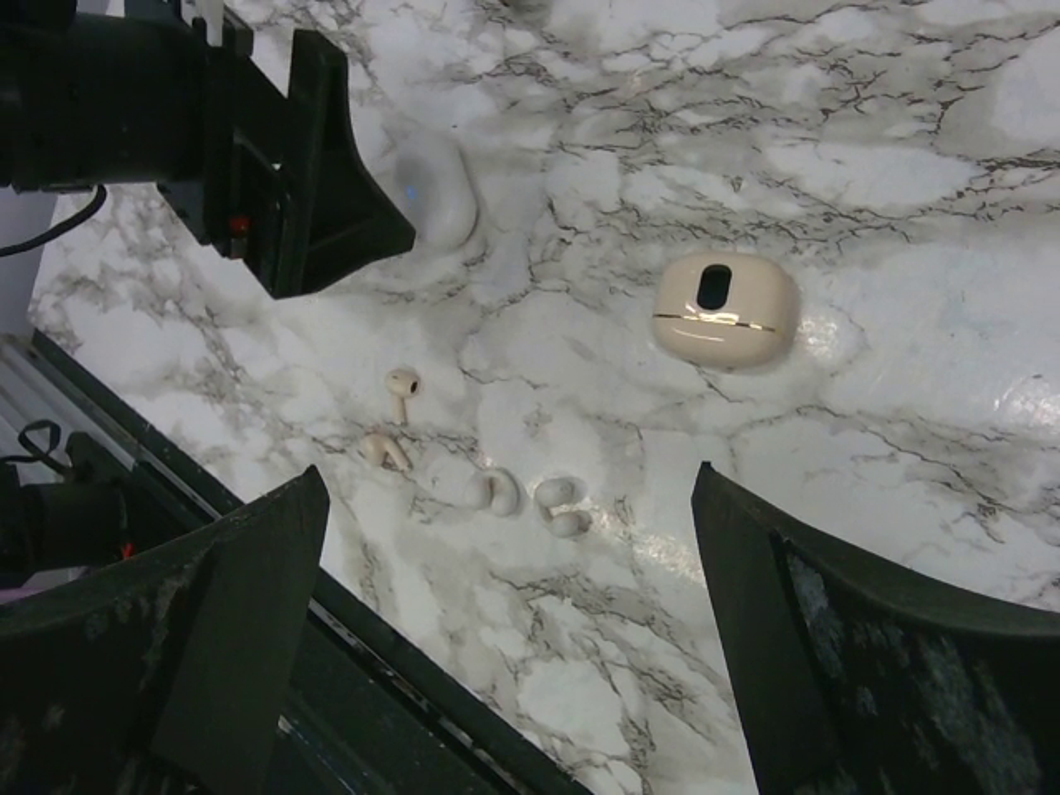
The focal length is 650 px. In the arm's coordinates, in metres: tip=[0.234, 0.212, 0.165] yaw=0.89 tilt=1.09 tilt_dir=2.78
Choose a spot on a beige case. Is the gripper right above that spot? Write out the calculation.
Beige case: pixel (746, 323)
Going straight down, the gripper lands at: (703, 483)
Gap right in the image ≈ 0.028 m
Gap up in the image ≈ 0.061 m
Image right, in the arm's axes = (cos(yaw), sin(yaw)) = (cos(0.89), sin(0.89)) = (0.629, 0.777)
Image up, in the arm's axes = (-sin(yaw), cos(yaw)) = (-0.777, 0.629)
Move = gap right × image right + gap up × image up = 0.028 × (0.629, 0.777) + 0.061 × (-0.777, 0.629) = (-0.030, 0.060) m
Target = tip + move = (0.234, 0.212) + (-0.030, 0.060) = (0.204, 0.272) m
Distance to move = √((-0.030)² + 0.060²) = 0.067 m
Lined up (within 0.02 m)? 0.067 ≥ 0.02, so no
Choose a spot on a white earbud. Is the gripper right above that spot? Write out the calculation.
White earbud: pixel (376, 448)
Going straight down, the gripper lands at: (703, 483)
Gap right in the image ≈ -0.179 m
Gap up in the image ≈ 0.022 m
Image right, in the arm's axes = (cos(yaw), sin(yaw)) = (cos(0.89), sin(0.89)) = (0.629, 0.777)
Image up, in the arm's axes = (-sin(yaw), cos(yaw)) = (-0.777, 0.629)
Move = gap right × image right + gap up × image up = -0.179 × (0.629, 0.777) + 0.022 × (-0.777, 0.629) = (-0.130, -0.125) m
Target = tip + move = (0.234, 0.212) + (-0.130, -0.125) = (0.104, 0.087) m
Distance to move = √((-0.130)² + (-0.125)²) = 0.180 m
Lined up (within 0.02 m)? 0.180 ≥ 0.02, so no
